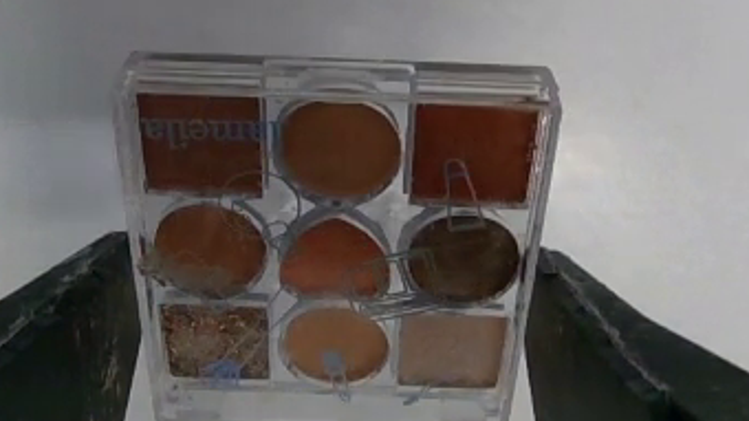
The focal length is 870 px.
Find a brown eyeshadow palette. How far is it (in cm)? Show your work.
Position in the image: (335, 214)
Edges: (130, 238), (535, 252)
Span in the image = sqrt((535 - 130)**2 + (252 - 238)**2) = 405 px
True span ~ 6.3 cm
Distance = focal length * true span / span in the image = 870 * 6.3 / 405 = 13.5 cm
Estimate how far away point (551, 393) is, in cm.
12.3
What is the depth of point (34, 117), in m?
0.17
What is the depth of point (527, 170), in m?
0.13
